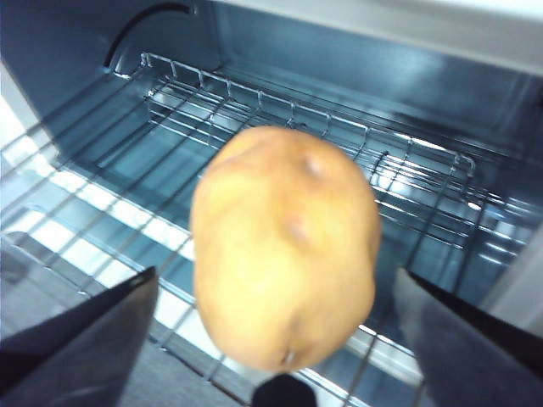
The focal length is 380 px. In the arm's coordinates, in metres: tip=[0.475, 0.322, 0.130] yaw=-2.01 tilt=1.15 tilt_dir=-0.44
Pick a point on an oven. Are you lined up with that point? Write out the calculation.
Oven: at (355, 59)
Where the gripper would land if lowered straight down: (278, 276)
Gap right in the image ~ 0.060 m
Gap up in the image ~ 0.218 m
Image right, in the arm's axes = (cos(yaw), sin(yaw)) = (cos(-2.01), sin(-2.01)) = (-0.425, -0.905)
Image up, in the arm's axes = (-sin(yaw), cos(yaw)) = (0.905, -0.425)
Move = gap right * image right + gap up * image up = 0.060 * (-0.425, -0.905) + 0.218 * (0.905, -0.425) = (0.172, -0.147) m
Target = tip + move = (0.475, 0.322) + (0.172, -0.147) = (0.647, 0.175) m
Distance to move = sqrt(0.172**2 + (-0.147)**2) = 0.226 m
Lined up (within 0.02 m)? 0.226 >= 0.02, so no
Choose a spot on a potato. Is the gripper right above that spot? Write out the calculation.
Potato: at (287, 248)
Where the gripper would land if lowered straight down: (278, 276)
Gap right in the image ~ 0.002 m
Gap up in the image ~ -0.008 m (as if seen from straight overhead; perspective puts the point's pixel above the landing spot)
Image right, in the arm's axes = (cos(yaw), sin(yaw)) = (cos(-2.01), sin(-2.01)) = (-0.425, -0.905)
Image up, in the arm's axes = (-sin(yaw), cos(yaw)) = (0.905, -0.425)
Move = gap right * image right + gap up * image up = 0.002 * (-0.425, -0.905) + (-0.008) * (0.905, -0.425) = (-0.008, 0.002) m
Target = tip + move = (0.475, 0.322) + (-0.008, 0.002) = (0.467, 0.324) m
Distance to move = sqrt((-0.008)**2 + 0.002**2) = 0.008 m
Lined up (within 0.02 m)? 0.008 < 0.02, so yes
